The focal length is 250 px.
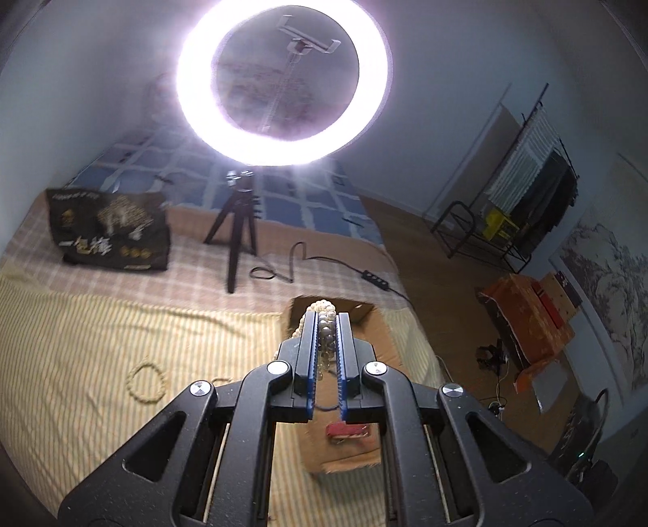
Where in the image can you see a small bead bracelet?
[147,383]

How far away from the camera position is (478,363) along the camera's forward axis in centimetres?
101.3

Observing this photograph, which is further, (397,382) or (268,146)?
(268,146)

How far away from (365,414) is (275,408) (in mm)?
27

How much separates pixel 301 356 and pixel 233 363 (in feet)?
0.92

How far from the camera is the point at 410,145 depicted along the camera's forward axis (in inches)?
65.11

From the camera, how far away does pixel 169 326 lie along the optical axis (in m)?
0.30

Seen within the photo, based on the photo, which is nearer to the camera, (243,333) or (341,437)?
(341,437)

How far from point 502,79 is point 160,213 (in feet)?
7.72

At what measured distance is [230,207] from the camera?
0.39 m

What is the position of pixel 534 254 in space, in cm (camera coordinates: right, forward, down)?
(248.4, 218.5, -2.3)

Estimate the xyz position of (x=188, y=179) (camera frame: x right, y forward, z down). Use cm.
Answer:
(-37.1, 58.5, -20.8)

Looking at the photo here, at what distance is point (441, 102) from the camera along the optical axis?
55.63 inches

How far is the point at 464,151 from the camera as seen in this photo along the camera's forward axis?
1.73 metres

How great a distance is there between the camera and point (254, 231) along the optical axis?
442 mm

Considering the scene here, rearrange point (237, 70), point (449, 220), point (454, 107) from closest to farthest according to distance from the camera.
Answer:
point (237, 70) < point (454, 107) < point (449, 220)

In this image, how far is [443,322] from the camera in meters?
1.15

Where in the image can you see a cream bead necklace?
[322, 324]

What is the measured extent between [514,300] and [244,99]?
1720mm
